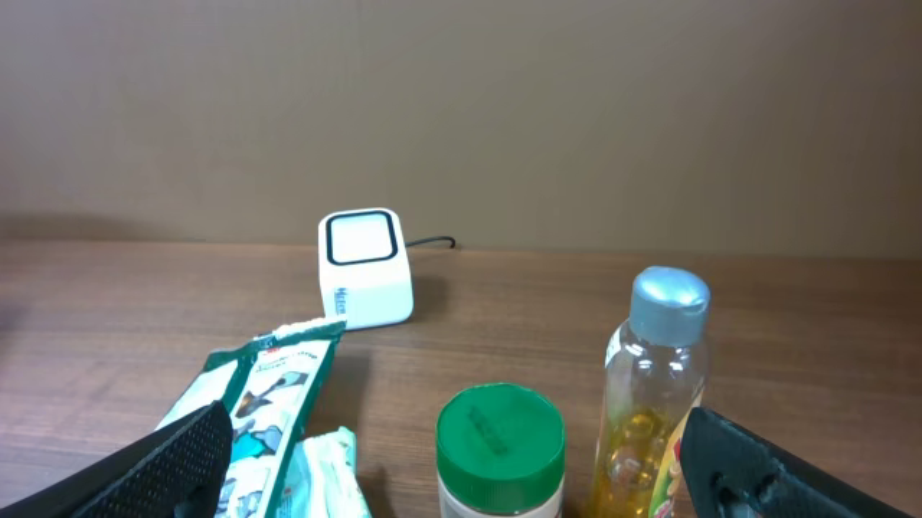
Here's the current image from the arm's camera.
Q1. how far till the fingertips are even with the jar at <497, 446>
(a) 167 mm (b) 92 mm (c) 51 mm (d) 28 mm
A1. b

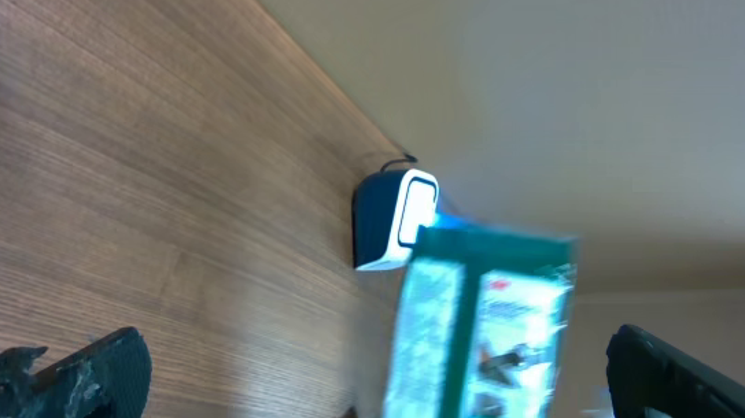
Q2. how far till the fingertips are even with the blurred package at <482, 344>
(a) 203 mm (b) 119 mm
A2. a

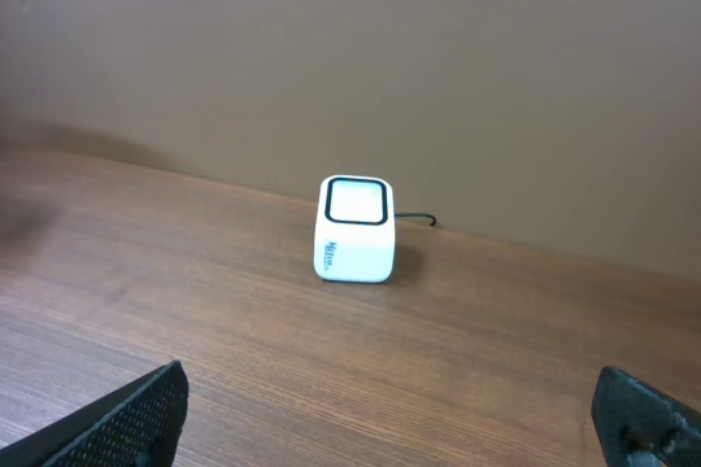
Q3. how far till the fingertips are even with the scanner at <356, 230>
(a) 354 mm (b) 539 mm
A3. a

